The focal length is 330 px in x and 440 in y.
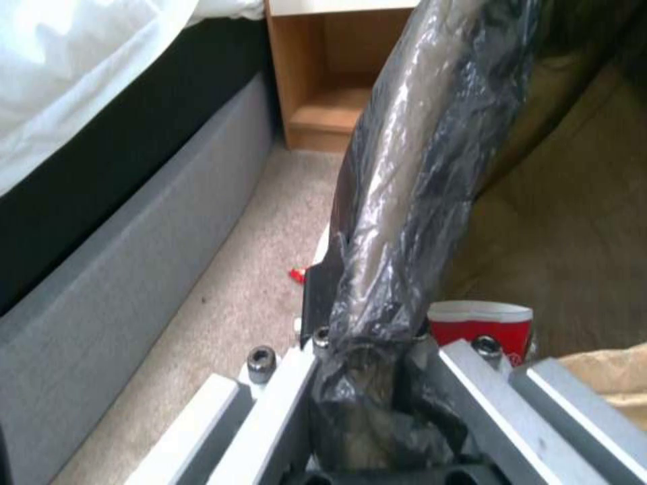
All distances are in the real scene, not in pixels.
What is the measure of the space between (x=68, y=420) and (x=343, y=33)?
107.1 cm

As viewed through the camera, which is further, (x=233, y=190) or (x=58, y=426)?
(x=233, y=190)

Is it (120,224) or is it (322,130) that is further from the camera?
(322,130)

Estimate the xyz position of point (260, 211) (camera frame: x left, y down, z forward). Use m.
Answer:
(0.166, -0.065, 0.871)

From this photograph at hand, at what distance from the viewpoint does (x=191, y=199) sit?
2.225 feet

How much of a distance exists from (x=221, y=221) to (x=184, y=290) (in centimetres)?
15.3

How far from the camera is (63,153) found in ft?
1.462

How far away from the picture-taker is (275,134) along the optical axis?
1055 mm

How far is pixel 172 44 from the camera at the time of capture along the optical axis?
0.580 metres

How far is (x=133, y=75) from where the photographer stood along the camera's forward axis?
48.3cm

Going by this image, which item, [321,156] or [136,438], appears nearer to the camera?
[136,438]

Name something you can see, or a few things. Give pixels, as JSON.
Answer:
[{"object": "crinkled dark plastic bag", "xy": [404, 202]}]

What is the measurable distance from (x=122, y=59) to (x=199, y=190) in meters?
0.260

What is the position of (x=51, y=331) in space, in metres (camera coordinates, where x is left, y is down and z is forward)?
(0.382, 0.091, 0.460)

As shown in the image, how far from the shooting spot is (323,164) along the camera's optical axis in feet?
3.196

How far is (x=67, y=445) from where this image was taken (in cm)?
51.4

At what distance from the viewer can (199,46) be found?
25.49 inches

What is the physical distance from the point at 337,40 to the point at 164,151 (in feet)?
2.441
